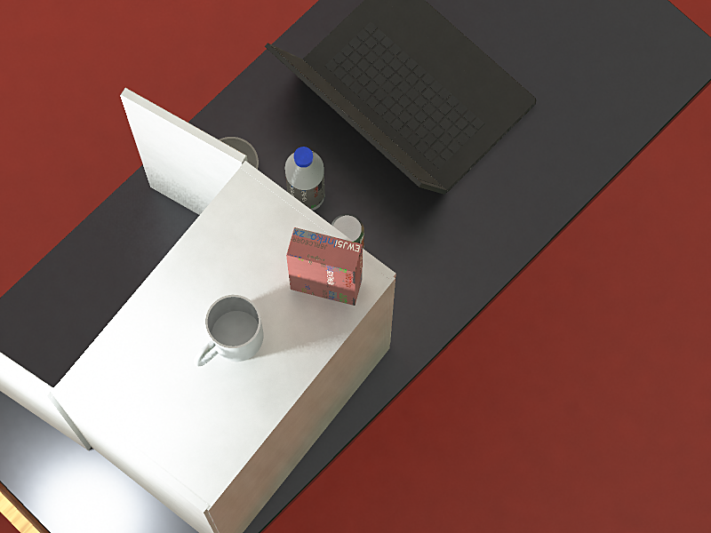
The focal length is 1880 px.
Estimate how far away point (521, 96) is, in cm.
314.4
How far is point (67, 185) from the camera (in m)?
4.093
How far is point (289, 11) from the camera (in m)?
4.205
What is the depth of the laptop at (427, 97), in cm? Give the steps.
Real size ≈ 33.4 cm
Endpoints: (343, 20), (487, 151)
Size in pixels = √((487 − 343)² + (151 − 20)²) = 195 px
Depth = focal length × real size / size in pixels = 1880 × 33.4 / 195 = 322.0 cm
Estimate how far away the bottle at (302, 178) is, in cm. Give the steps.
Real size ≈ 5.9 cm
Endpoints: (286, 179), (324, 177)
Size in pixels = √((324 − 286)² + (179 − 177)²) = 38 px
Depth = focal length × real size / size in pixels = 1880 × 5.9 / 38 = 291.9 cm
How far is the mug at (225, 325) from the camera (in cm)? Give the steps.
Real size ≈ 9.1 cm
Endpoints: (222, 296), (230, 361)
Size in pixels = √((230 − 222)² + (361 − 296)²) = 65 px
Depth = focal length × real size / size in pixels = 1880 × 9.1 / 65 = 263.2 cm
